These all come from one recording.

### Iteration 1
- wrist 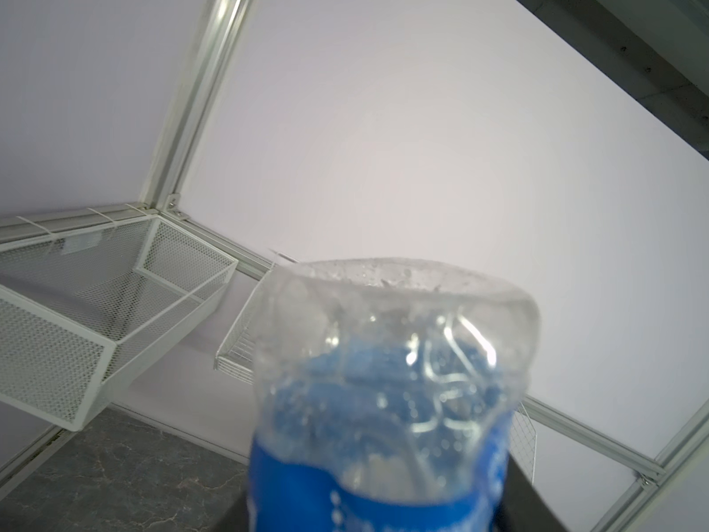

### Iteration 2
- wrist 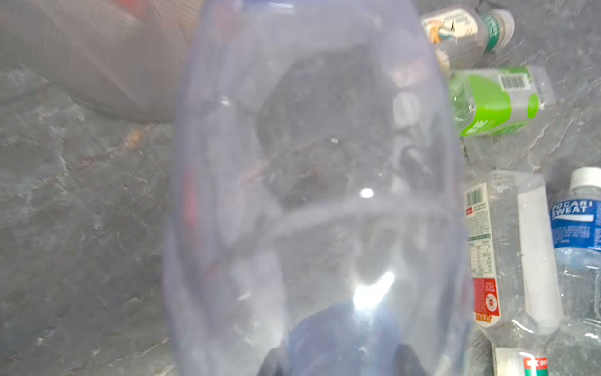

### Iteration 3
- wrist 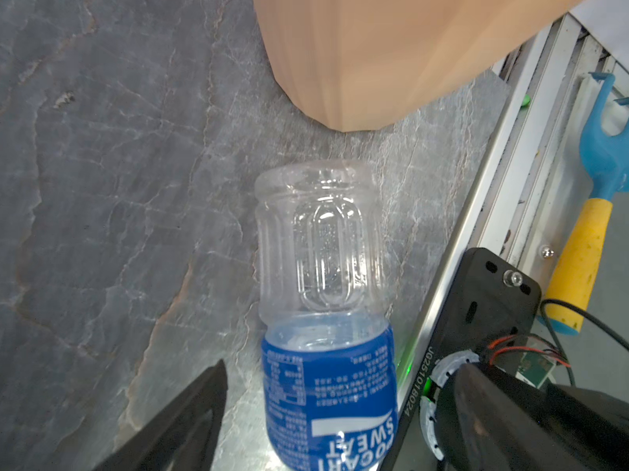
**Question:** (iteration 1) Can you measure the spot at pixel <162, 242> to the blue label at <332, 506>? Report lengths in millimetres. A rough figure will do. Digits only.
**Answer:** 575

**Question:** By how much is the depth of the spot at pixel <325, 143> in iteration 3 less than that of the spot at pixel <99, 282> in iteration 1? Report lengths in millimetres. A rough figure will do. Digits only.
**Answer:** 302

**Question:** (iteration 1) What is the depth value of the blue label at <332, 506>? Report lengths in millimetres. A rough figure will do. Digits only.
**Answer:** 58

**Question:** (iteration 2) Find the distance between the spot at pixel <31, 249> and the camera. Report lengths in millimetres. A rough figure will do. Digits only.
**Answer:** 301

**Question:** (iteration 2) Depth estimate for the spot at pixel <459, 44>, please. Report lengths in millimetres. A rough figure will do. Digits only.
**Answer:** 313

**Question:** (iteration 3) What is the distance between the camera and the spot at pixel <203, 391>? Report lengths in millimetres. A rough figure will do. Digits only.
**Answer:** 84

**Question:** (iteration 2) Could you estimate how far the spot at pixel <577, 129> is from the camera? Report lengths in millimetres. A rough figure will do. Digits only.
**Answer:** 361

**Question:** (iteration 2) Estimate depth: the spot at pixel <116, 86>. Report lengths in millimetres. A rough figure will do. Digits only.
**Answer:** 272

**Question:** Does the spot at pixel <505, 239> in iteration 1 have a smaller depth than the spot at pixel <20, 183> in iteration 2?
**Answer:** No.

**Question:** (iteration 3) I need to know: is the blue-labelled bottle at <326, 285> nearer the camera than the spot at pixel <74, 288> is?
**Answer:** Yes.

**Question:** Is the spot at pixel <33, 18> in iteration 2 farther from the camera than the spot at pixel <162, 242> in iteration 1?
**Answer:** No.

